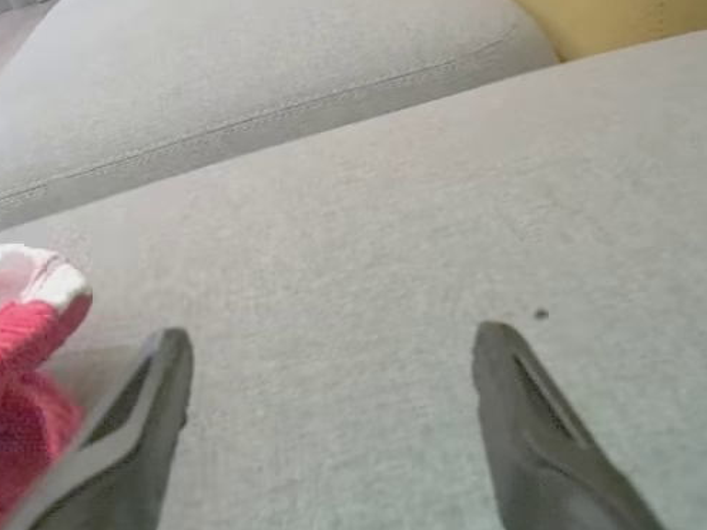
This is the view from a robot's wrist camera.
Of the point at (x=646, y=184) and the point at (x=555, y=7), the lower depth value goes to the point at (x=646, y=184).
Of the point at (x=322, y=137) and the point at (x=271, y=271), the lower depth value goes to the point at (x=271, y=271).
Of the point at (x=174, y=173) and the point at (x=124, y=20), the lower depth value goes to the point at (x=174, y=173).
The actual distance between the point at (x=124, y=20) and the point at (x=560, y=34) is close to 17.2 inches.
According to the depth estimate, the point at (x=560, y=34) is 24.0 inches from the camera.
